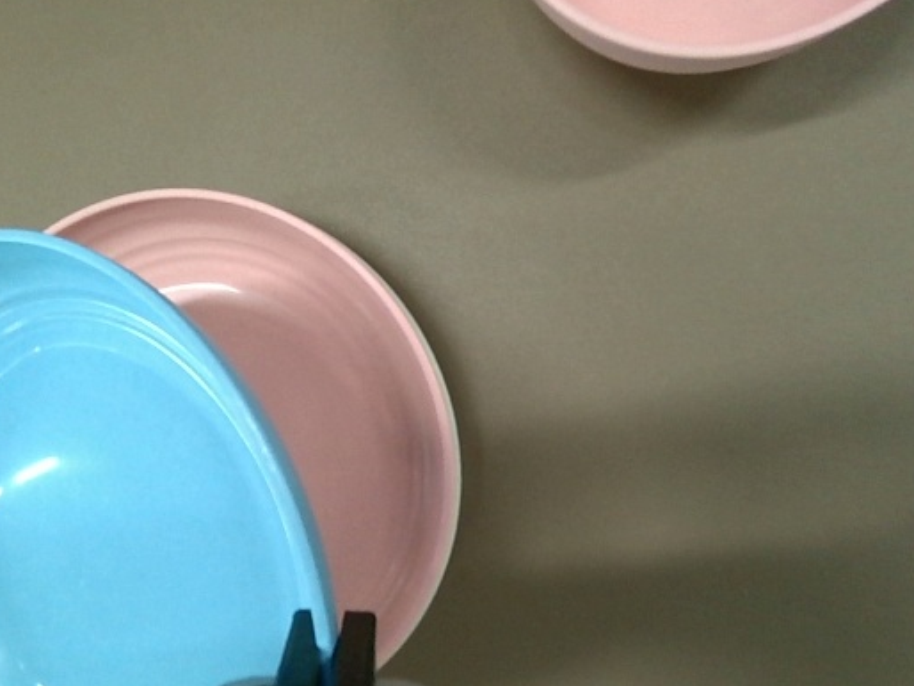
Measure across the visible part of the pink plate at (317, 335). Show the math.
Actual span: about 15.8 cm
Edges: (167, 191), (447, 557)
Span in the image = sqrt((447 - 167)^2 + (557 - 191)^2) = 461 px
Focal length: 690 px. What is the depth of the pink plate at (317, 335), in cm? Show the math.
Depth = focal length * actual span / span in the image = 690 * 15.8 / 461 = 23.6 cm
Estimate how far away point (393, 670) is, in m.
0.270
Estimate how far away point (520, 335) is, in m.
0.251
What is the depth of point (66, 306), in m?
0.160
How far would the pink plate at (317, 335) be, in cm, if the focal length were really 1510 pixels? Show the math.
Depth = focal length * actual span / span in the image = 1510 * 15.8 / 461 = 51.8 cm
